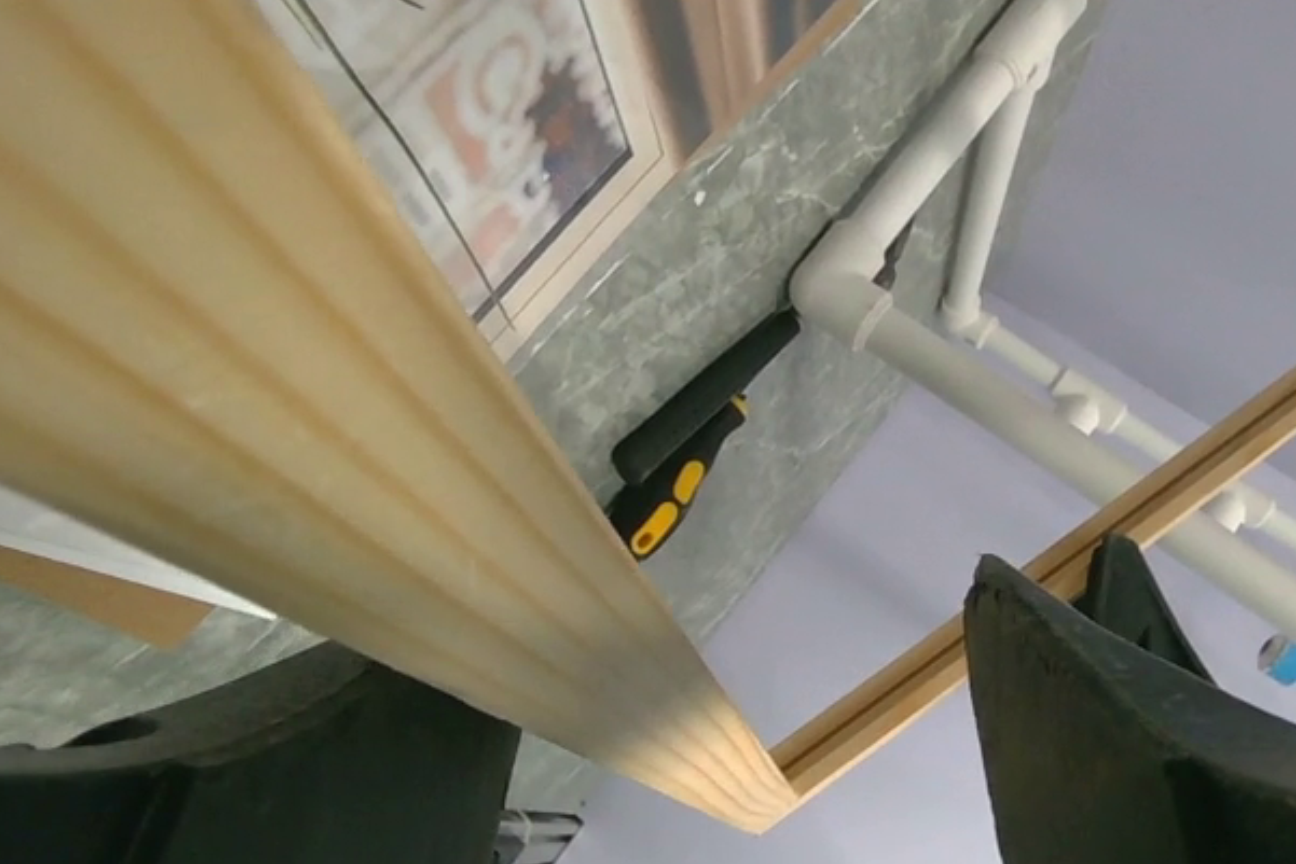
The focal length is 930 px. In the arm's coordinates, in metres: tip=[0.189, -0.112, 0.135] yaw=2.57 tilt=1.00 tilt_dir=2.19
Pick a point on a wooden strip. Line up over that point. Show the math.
Wooden strip: at (143, 610)
Spot straight below the gripper: (227, 194)
Offset right in the image ≈ -0.081 m
Offset up in the image ≈ -0.076 m
Image right, in the arm's axes = (cos(yaw), sin(yaw)) = (cos(2.57), sin(2.57)) = (-0.841, 0.541)
Image up, in the arm's axes = (-sin(yaw), cos(yaw)) = (-0.541, -0.841)
Move = offset right × image right + offset up × image up = -0.081 × (-0.841, 0.541) + (-0.076) × (-0.541, -0.841) = (0.109, 0.020) m
New position = tip + move = (0.189, -0.112) + (0.109, 0.020) = (0.298, -0.092) m
Length of the move = √(0.109² + 0.020²) = 0.111 m
Lined up before the move (within 0.02 m)? 0.111 ≥ 0.02, so no
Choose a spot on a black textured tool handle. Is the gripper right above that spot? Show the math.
Black textured tool handle: at (650, 444)
Spot straight below the gripper: (227, 194)
Offset right in the image ≈ 0.063 m
Offset up in the image ≈ -0.242 m
Image right, in the arm's axes = (cos(yaw), sin(yaw)) = (cos(2.57), sin(2.57)) = (-0.841, 0.541)
Image up, in the arm's axes = (-sin(yaw), cos(yaw)) = (-0.541, -0.841)
Move = offset right × image right + offset up × image up = 0.063 × (-0.841, 0.541) + (-0.242) × (-0.541, -0.841) = (0.078, 0.238) m
New position = tip + move = (0.189, -0.112) + (0.078, 0.238) = (0.267, 0.126) m
Length of the move = √(0.078² + 0.238²) = 0.250 m
Lined up (within 0.02 m)? 0.250 ≥ 0.02, so no
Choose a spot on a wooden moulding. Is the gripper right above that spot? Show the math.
Wooden moulding: at (1195, 470)
Spot straight below the gripper: (227, 194)
Offset right in the image ≈ 0.163 m
Offset up in the image ≈ -0.187 m
Image right, in the arm's axes = (cos(yaw), sin(yaw)) = (cos(2.57), sin(2.57)) = (-0.841, 0.541)
Image up, in the arm's axes = (-sin(yaw), cos(yaw)) = (-0.541, -0.841)
Move = offset right × image right + offset up × image up = 0.163 × (-0.841, 0.541) + (-0.187) × (-0.541, -0.841) = (-0.036, 0.245) m
New position = tip + move = (0.189, -0.112) + (-0.036, 0.245) = (0.153, 0.133) m
Length of the move = √((-0.036)² + 0.245²) = 0.248 m
Lined up (within 0.02 m)? 0.248 ≥ 0.02, so no
